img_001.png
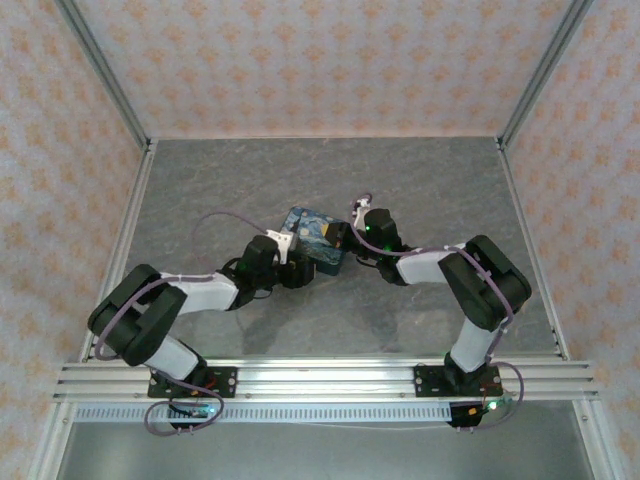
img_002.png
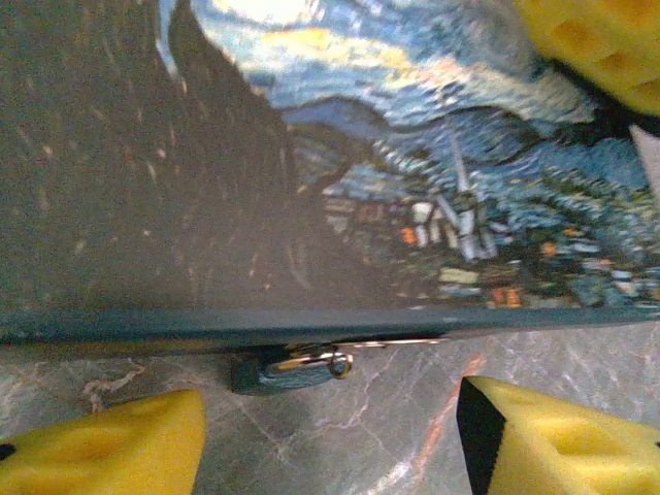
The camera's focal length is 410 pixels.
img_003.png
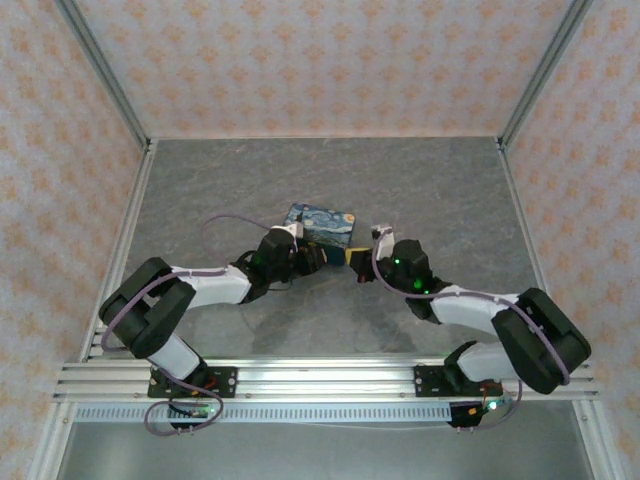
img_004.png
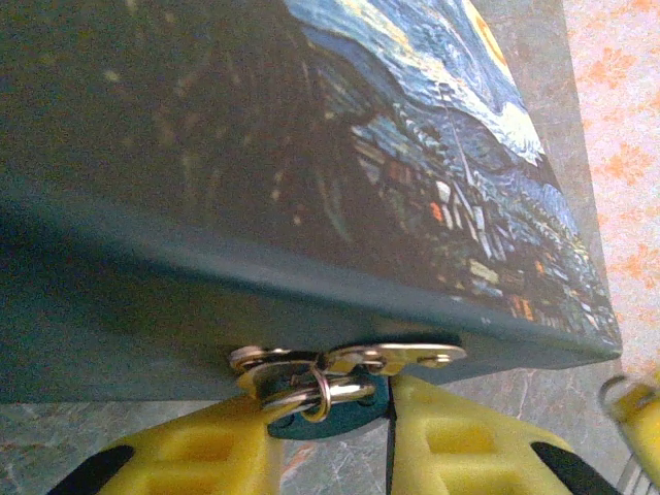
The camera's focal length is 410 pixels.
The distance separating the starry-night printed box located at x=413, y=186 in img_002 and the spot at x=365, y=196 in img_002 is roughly 1.1 cm.
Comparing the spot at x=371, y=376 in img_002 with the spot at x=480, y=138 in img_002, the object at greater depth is the spot at x=371, y=376 in img_002.
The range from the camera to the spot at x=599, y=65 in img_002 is 9.3 cm.
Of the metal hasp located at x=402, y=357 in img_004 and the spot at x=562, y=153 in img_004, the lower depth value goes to the metal hasp located at x=402, y=357 in img_004.
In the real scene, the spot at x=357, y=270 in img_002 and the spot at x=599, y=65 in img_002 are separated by 8.0 cm, point to point.
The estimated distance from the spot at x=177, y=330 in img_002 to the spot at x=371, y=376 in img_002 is 10.1 cm.
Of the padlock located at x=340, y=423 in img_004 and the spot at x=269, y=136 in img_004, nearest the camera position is the spot at x=269, y=136 in img_004.
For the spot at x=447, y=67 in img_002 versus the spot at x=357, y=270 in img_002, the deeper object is the spot at x=447, y=67 in img_002.
